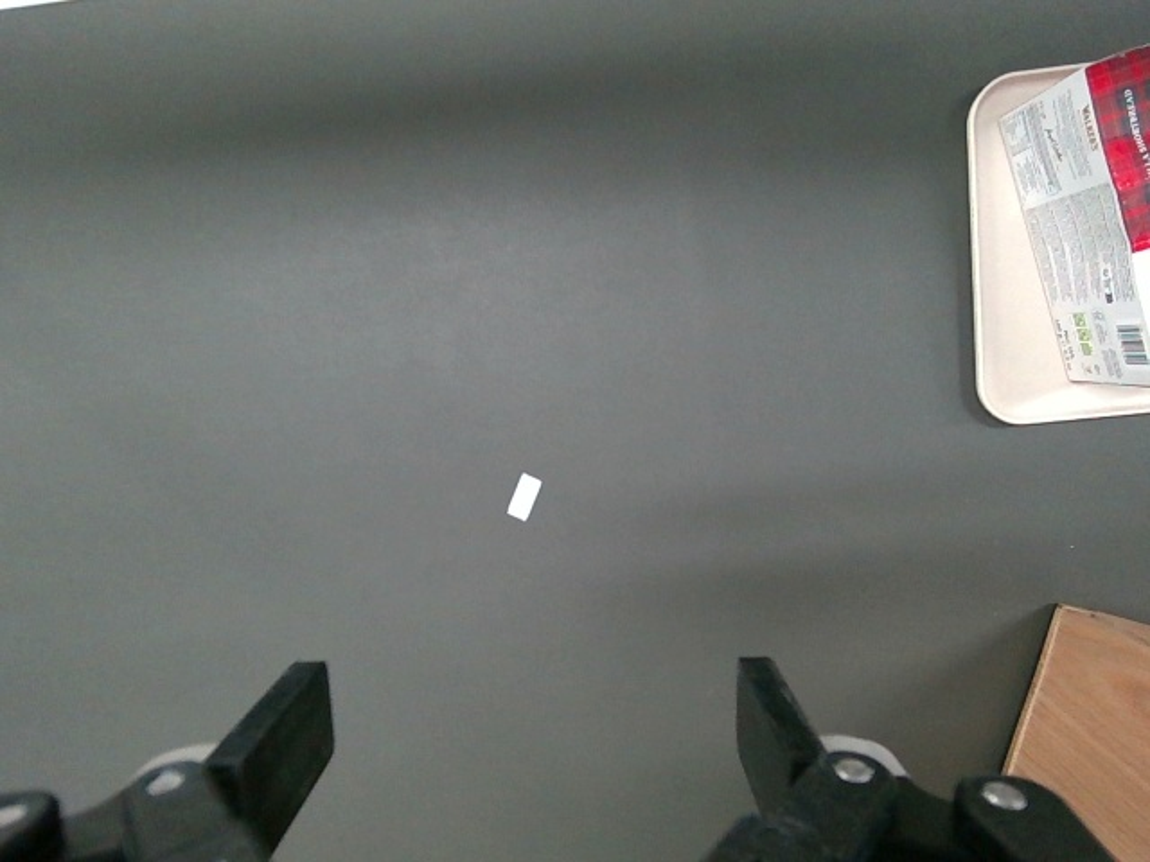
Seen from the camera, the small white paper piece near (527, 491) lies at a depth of 568 mm.
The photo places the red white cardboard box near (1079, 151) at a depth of 458 mm.
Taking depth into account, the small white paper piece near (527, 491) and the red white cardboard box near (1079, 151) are 453 mm apart.
